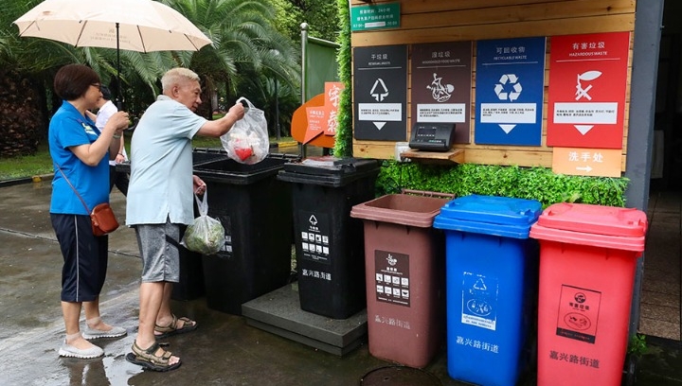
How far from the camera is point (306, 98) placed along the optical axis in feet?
22.1

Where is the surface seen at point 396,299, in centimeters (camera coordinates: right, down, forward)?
(36, 70, 363)

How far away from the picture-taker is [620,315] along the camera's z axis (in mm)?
2920

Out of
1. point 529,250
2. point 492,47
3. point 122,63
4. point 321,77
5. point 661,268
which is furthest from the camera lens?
point 122,63

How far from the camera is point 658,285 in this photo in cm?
497

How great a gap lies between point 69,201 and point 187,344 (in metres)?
1.30

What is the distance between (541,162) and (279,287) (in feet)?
7.63

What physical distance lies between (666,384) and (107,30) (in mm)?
4957

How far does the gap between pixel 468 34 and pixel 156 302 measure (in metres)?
2.88

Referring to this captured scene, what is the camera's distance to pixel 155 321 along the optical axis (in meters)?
3.81

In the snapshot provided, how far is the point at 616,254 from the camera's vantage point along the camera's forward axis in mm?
2875

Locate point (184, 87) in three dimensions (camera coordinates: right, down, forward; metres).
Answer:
(-1.04, -0.70, 3.69)

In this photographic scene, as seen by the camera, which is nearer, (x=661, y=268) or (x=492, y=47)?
(x=492, y=47)

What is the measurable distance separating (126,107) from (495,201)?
16.4m

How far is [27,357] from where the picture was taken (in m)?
3.87

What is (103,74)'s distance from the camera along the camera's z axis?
13.1m

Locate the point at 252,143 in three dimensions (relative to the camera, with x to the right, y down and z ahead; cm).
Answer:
(-66, -37, 416)

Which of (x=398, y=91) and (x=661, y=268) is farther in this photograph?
(x=661, y=268)

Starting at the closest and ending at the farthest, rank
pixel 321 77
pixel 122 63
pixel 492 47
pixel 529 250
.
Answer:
pixel 529 250
pixel 492 47
pixel 321 77
pixel 122 63

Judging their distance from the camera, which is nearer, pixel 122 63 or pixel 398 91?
pixel 398 91

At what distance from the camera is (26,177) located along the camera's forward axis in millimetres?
11172

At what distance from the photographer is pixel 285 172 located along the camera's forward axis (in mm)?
4055

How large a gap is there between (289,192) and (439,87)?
1488 mm
